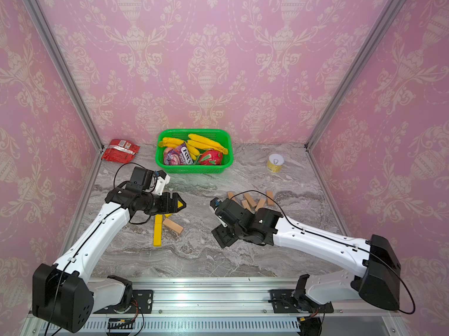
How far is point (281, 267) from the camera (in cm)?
83.0
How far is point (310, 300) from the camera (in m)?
0.63
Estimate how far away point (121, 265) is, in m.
0.84
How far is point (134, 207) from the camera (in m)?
0.57
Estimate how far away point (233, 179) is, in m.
1.09
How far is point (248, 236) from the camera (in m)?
0.56
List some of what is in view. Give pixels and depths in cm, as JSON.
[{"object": "red dragon fruit", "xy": [213, 157], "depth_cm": 105.9}]
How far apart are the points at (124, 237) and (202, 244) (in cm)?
32.0
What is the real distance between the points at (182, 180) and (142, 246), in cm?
36.1
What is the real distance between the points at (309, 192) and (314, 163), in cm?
25.7
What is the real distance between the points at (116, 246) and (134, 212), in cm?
38.7
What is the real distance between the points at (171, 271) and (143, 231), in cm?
19.9
